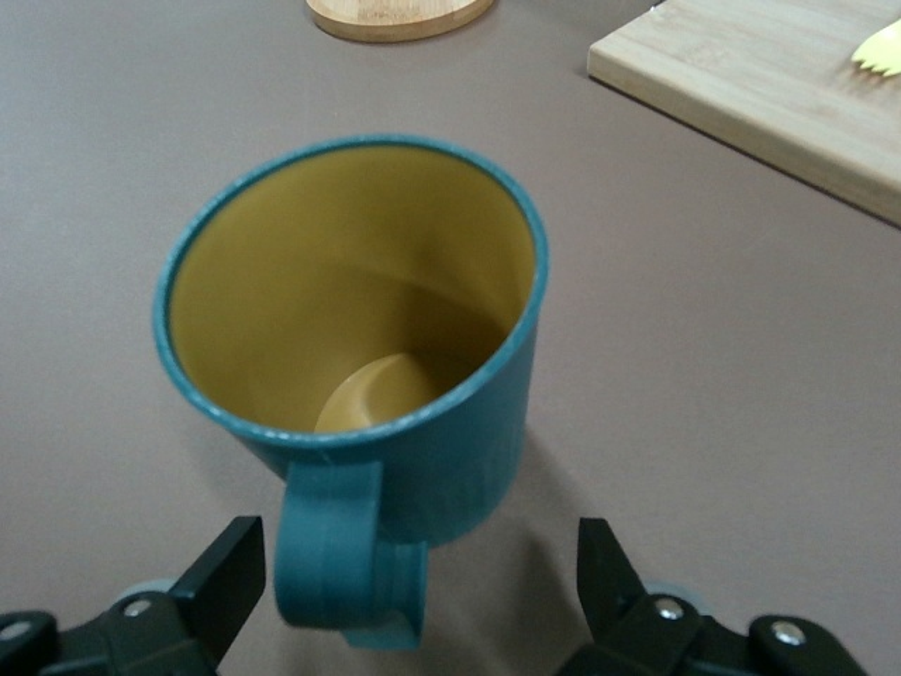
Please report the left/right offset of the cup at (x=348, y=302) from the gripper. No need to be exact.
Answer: Left: 1 in
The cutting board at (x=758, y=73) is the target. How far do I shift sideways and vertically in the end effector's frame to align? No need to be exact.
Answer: Right: 7 in, up: 7 in
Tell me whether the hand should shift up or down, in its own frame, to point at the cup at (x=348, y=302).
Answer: Up
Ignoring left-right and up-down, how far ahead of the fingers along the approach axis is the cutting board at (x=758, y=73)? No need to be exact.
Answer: 5 in
